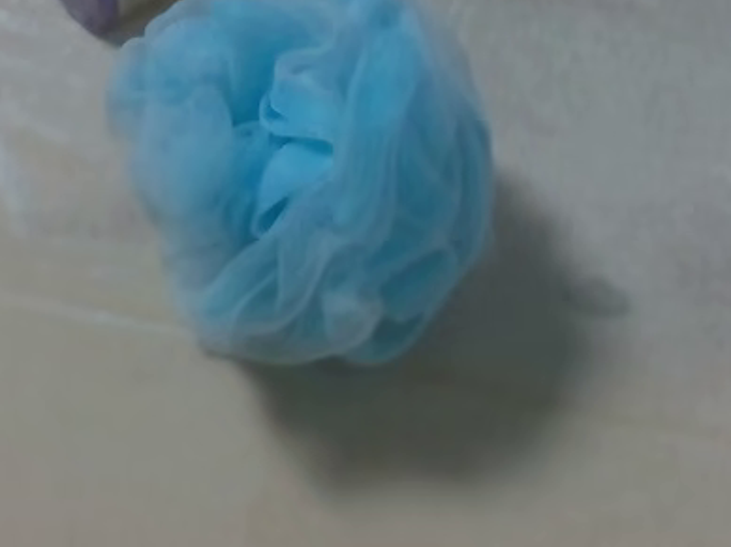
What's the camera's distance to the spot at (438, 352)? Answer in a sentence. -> The z-distance from the camera to the spot at (438, 352) is 44.1 cm.
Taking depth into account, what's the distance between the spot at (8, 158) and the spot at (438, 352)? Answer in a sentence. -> The Euclidean distance from the spot at (8, 158) to the spot at (438, 352) measures 21.7 cm.
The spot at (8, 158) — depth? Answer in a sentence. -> The spot at (8, 158) is at a depth of 51.4 cm.
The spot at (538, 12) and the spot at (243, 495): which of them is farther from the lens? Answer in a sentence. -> Of the spot at (538, 12) and the spot at (243, 495), the one farther from the camera is the spot at (538, 12).
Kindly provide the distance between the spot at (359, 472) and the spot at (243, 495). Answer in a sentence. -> The spot at (359, 472) and the spot at (243, 495) sit about 4.2 cm from each other.
